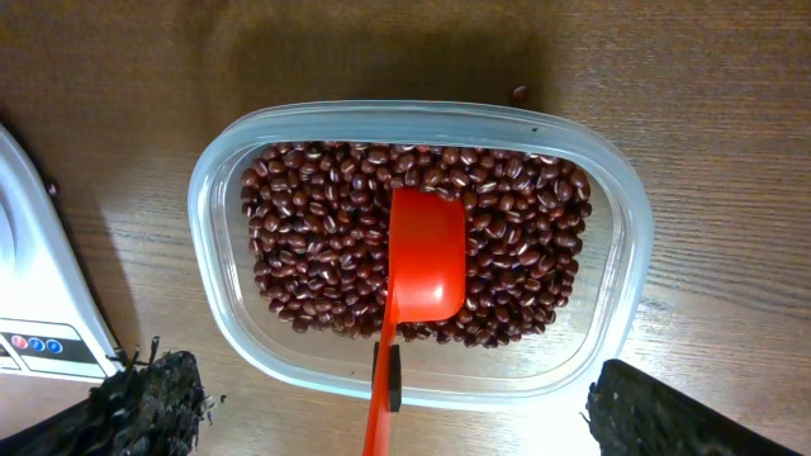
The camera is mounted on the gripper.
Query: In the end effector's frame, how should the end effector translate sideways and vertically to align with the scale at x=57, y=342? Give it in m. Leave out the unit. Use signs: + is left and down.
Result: [0.234, 0.115]
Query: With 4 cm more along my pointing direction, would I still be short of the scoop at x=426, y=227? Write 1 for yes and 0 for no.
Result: 1
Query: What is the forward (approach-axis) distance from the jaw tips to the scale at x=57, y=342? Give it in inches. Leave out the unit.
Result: 5.7
